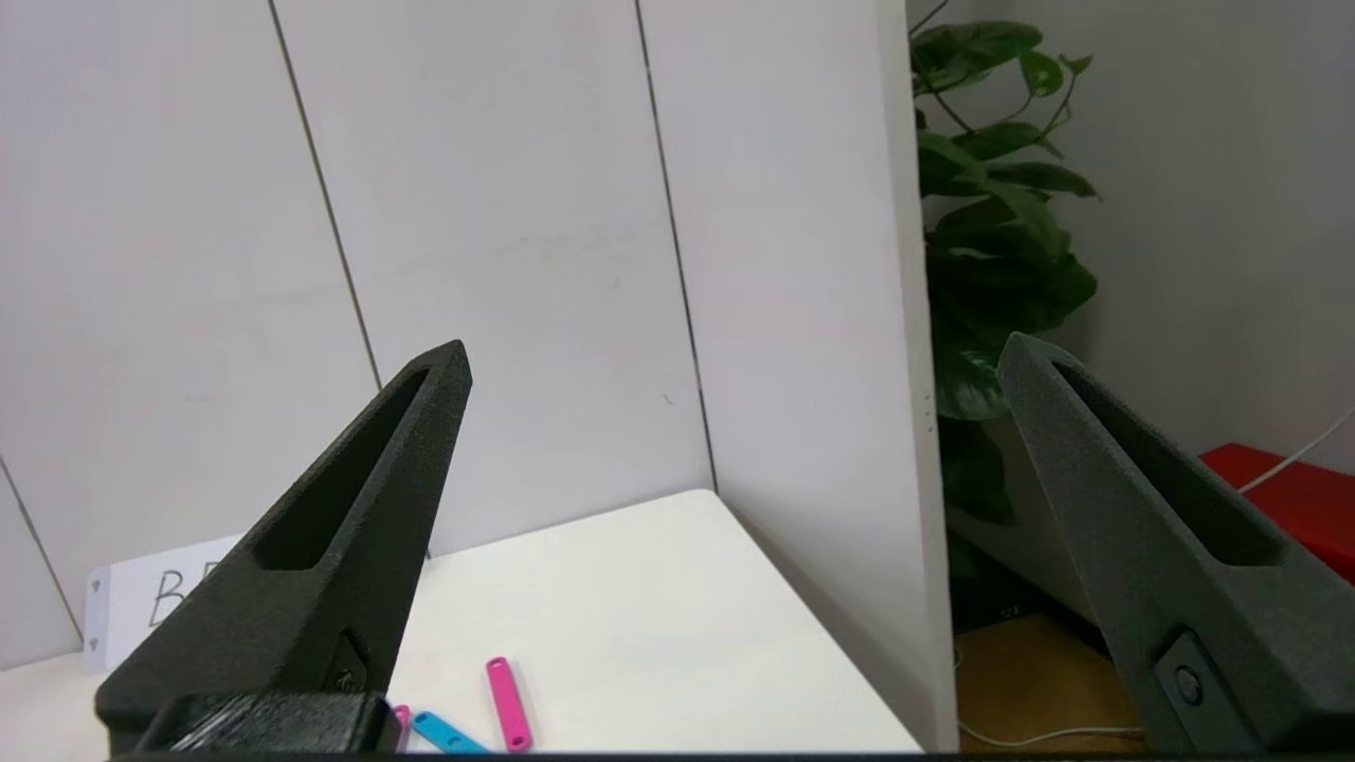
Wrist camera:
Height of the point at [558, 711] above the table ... 0.0 centimeters.
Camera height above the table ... 41.0 centimeters.
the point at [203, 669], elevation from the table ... 37.4 centimeters.
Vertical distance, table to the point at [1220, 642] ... 35.4 centimeters.
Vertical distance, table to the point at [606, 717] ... 0.0 centimeters.
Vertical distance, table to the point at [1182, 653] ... 34.9 centimeters.
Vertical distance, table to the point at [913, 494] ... 11.6 centimeters.
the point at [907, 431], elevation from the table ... 17.7 centimeters.
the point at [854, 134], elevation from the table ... 42.7 centimeters.
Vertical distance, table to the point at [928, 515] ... 9.4 centimeters.
